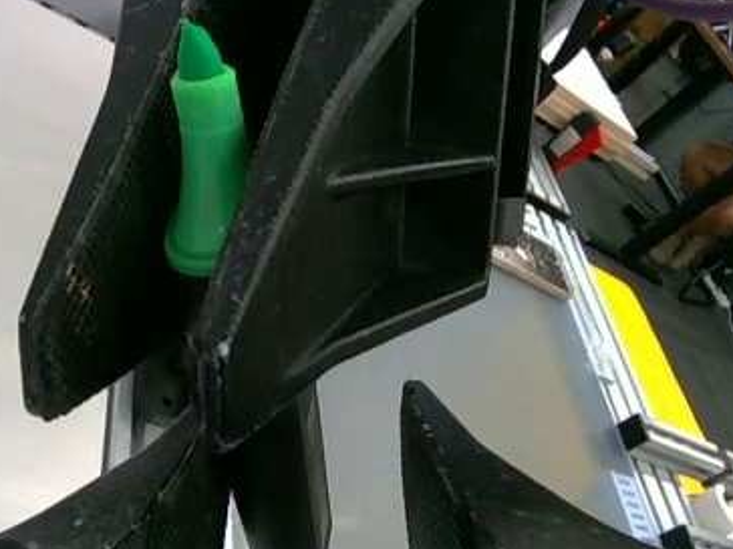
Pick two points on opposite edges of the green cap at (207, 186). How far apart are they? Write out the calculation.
True size ≈ 3.1 cm
Edge pixels: (204, 276), (213, 43)
Size in the image = sqrt((213 - 204)^2 + (276 - 43)^2) = 233 px
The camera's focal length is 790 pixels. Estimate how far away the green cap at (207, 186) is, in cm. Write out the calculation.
Depth = focal length * true size / size in the image = 790 * 3.1 / 233 = 10.5 cm
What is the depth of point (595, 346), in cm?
83.9
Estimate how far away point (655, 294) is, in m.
3.67
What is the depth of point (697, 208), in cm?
359.3
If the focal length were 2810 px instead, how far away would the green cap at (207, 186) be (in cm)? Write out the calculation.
Depth = focal length * true size / size in the image = 2810 * 3.1 / 233 = 37.4 cm
